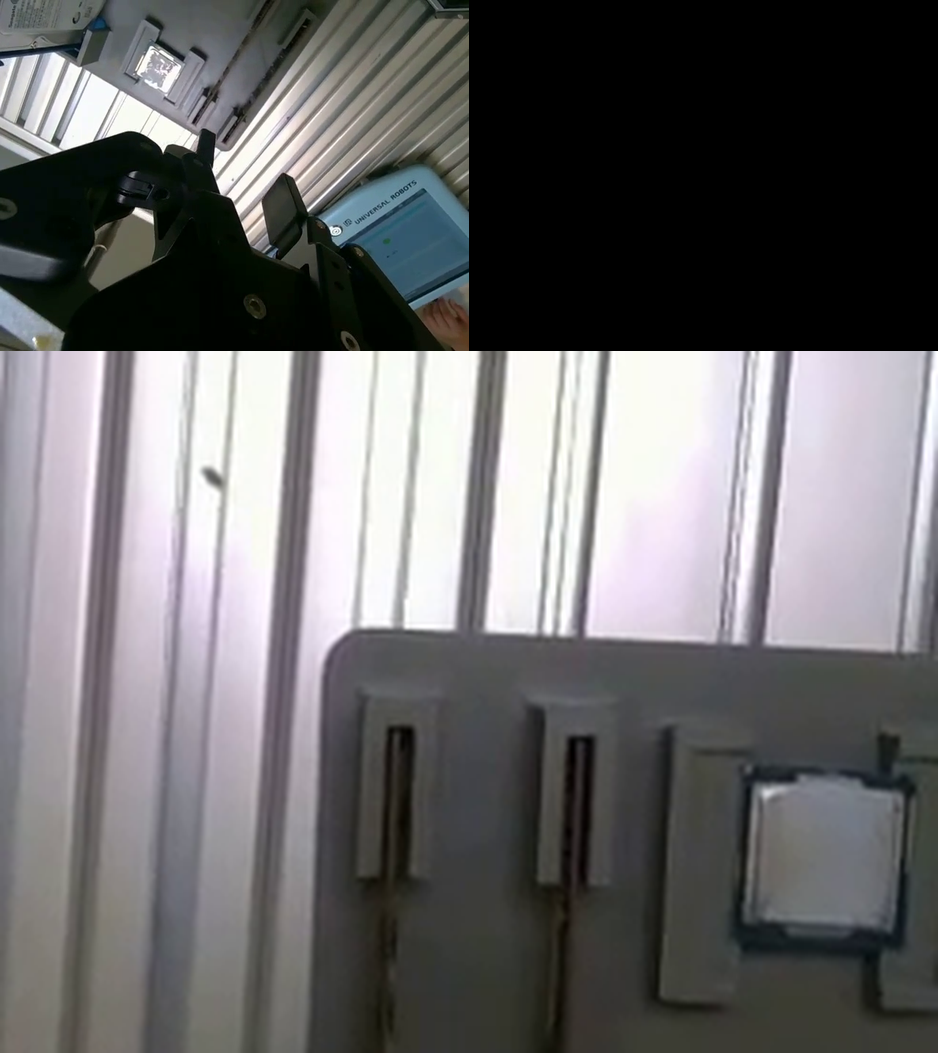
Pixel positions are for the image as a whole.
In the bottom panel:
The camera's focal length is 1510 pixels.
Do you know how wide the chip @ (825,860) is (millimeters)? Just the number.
33
